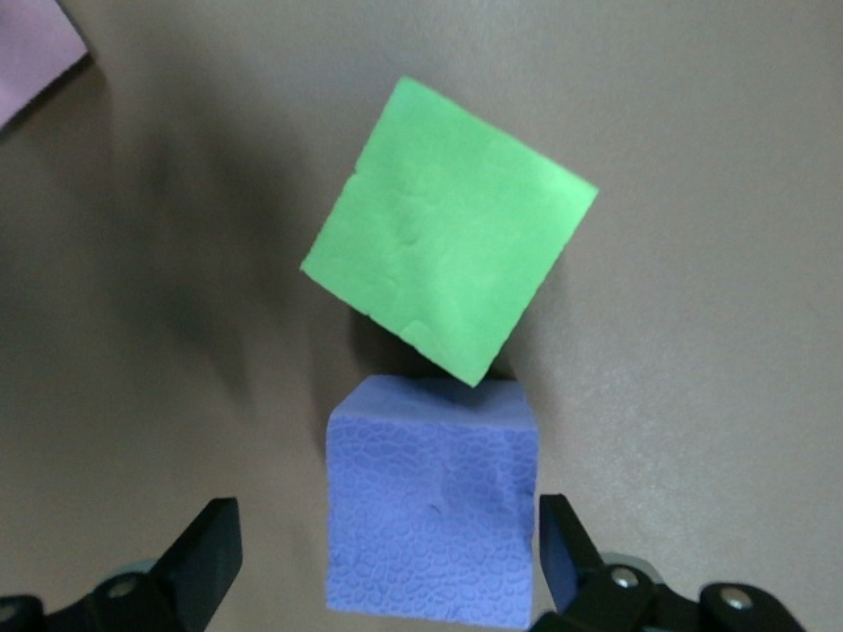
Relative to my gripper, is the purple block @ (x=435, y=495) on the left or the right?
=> Right.
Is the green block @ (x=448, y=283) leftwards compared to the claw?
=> No.
